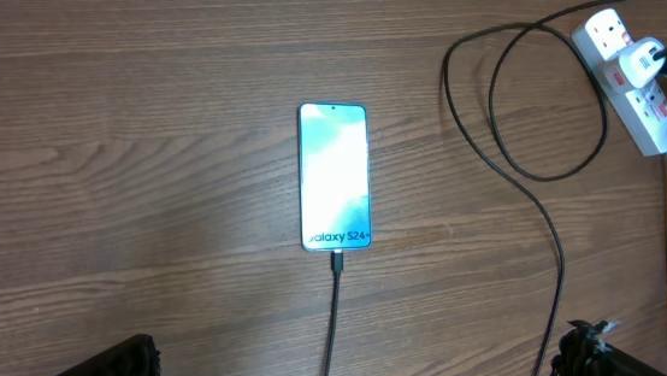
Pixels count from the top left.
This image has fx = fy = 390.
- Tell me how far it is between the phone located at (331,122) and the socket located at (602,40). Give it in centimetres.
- 37.7 centimetres
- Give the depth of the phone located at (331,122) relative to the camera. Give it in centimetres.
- 42.4 centimetres
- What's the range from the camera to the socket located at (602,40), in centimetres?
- 50.1 centimetres
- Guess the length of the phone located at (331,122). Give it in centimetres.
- 15.6 centimetres
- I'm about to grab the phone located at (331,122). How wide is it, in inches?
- 2.9 inches
